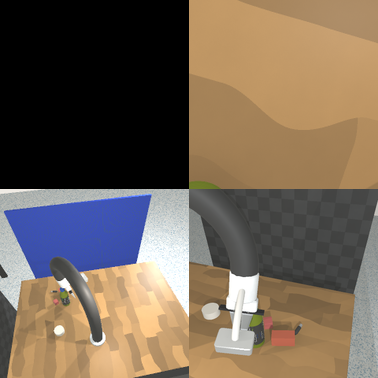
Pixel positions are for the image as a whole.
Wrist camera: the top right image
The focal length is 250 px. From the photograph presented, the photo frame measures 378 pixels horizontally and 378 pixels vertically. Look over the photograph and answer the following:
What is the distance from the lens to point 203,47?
0.517 ft

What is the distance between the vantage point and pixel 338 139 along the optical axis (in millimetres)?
211

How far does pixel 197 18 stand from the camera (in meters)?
0.151

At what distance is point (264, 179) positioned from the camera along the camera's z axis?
20.0 centimetres

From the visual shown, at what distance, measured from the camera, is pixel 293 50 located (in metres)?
0.179

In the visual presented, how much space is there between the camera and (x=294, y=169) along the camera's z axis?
206 millimetres
